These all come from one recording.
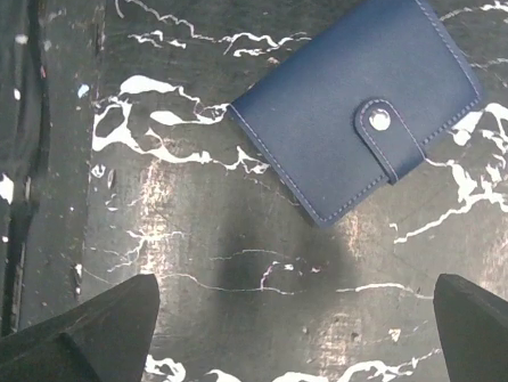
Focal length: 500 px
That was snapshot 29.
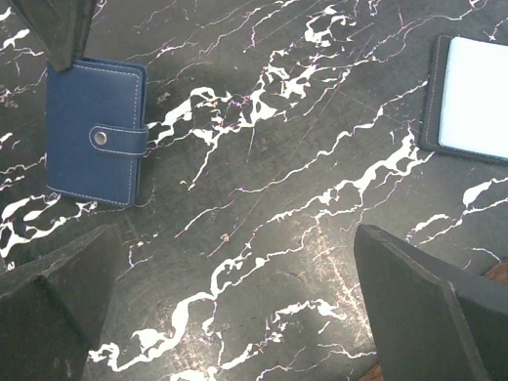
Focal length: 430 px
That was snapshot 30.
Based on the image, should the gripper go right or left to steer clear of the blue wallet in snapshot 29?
left

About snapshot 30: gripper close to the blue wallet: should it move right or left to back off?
right

